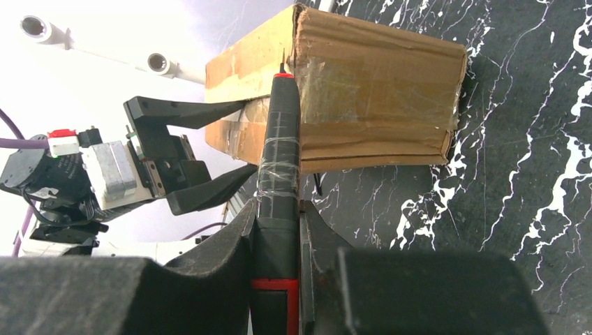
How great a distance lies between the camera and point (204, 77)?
21.06 inches

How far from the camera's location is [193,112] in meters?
0.33

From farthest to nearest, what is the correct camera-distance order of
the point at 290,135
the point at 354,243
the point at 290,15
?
the point at 354,243, the point at 290,15, the point at 290,135

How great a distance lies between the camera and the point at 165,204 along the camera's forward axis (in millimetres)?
889

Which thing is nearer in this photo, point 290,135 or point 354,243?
point 290,135

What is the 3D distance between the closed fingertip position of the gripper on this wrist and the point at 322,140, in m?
0.11

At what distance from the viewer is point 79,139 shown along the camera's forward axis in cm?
23.8

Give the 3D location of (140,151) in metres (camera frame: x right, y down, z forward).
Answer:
(-0.149, -0.019, 0.288)

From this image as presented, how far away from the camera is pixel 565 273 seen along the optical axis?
9.33 inches

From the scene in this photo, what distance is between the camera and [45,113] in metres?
0.69

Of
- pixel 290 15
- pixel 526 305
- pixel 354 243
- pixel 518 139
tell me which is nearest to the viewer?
pixel 526 305

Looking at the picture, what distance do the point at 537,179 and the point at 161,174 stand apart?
350mm

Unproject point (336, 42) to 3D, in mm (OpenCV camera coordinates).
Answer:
(31, -99, 231)

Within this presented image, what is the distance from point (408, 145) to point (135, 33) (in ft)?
2.33

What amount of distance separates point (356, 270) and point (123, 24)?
851mm

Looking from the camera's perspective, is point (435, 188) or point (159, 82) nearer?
point (435, 188)

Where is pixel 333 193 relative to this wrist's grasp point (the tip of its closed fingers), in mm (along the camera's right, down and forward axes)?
(70, 21, 360)

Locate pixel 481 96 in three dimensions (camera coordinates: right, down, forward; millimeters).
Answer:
(196, -78, 318)

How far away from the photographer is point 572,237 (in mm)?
237

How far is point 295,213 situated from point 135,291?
3.49 inches

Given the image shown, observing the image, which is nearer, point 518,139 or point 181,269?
point 181,269

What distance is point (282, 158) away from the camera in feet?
0.44

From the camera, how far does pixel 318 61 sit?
9.02 inches

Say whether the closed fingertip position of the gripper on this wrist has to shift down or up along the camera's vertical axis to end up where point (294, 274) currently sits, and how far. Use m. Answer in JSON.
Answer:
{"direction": "down", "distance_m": 0.022}

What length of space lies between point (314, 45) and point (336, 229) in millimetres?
329

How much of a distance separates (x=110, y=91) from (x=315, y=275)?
0.83 metres

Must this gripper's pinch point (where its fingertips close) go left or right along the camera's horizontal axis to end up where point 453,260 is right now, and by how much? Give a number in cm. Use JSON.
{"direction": "right", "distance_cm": 2.5}
